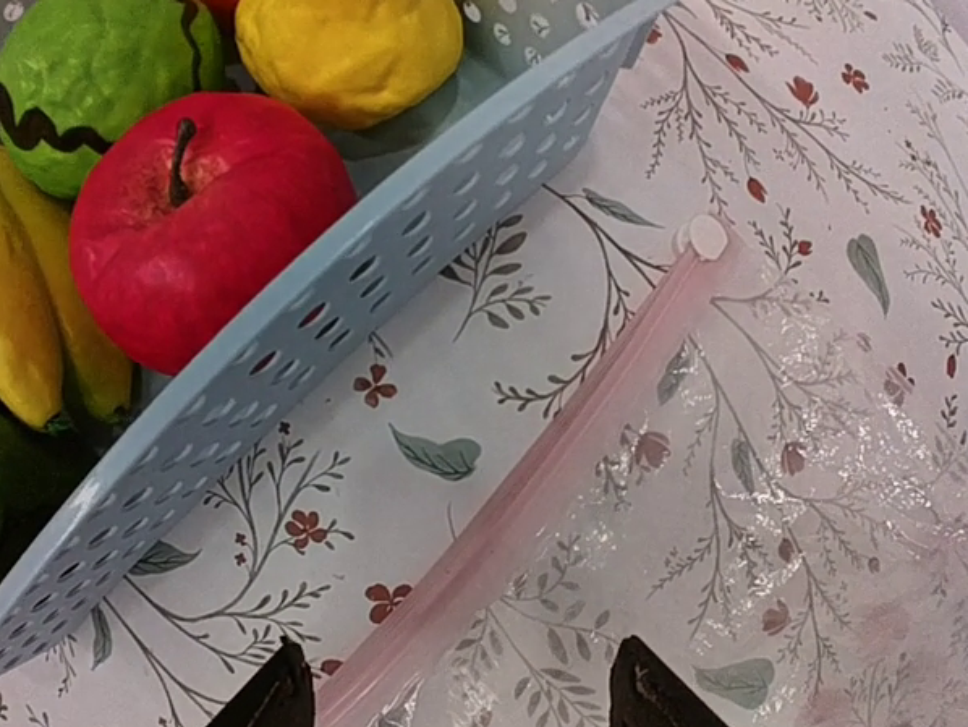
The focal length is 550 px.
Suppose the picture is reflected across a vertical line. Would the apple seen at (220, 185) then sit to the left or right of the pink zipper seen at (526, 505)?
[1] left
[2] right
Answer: 2
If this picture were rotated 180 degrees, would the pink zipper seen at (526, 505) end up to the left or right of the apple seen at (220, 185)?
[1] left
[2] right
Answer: 1
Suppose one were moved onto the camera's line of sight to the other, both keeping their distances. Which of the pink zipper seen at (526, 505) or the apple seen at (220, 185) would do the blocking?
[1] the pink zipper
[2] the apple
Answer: 2
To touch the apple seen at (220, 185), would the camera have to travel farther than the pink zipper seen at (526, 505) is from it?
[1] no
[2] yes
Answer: 1
